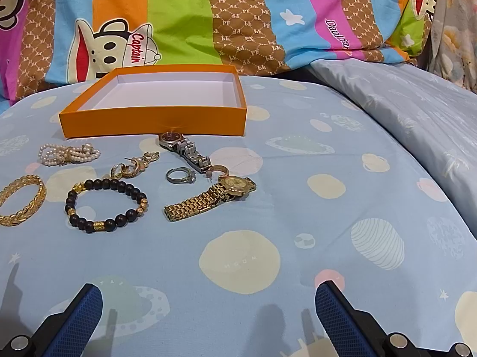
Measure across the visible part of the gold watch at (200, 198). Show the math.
True span ≈ 7.2 cm
Opposite edges: (164, 212), (250, 179)
Span in pixels = √((250 - 164)² + (212 - 179)²) = 92 px
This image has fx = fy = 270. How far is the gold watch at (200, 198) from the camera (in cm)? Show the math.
Depth = focal length · true span / span in pixels = 270 · 7.2 / 92 = 21.1 cm
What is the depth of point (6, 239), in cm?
16.8
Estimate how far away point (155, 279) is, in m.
0.150
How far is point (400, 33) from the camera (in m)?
0.599
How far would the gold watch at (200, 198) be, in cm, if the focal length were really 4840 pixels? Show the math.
Depth = focal length · true span / span in pixels = 4840 · 7.2 / 92 = 378.8 cm
